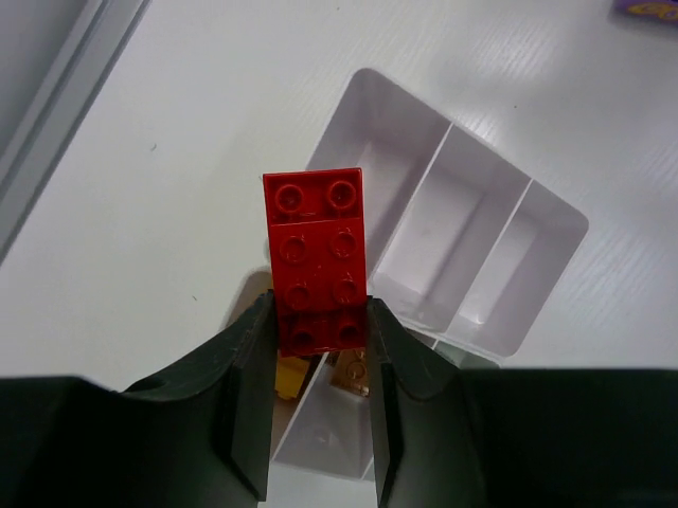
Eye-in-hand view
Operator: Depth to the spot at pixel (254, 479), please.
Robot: approximately 103 millimetres
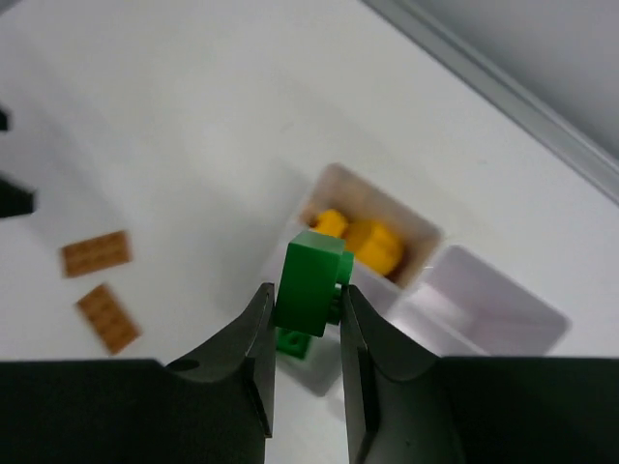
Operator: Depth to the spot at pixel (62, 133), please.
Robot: approximately 406 millimetres
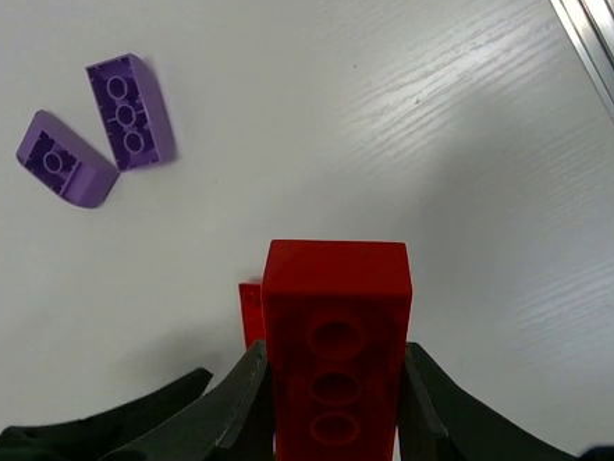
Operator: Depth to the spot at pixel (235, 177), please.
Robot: approximately 348 millimetres
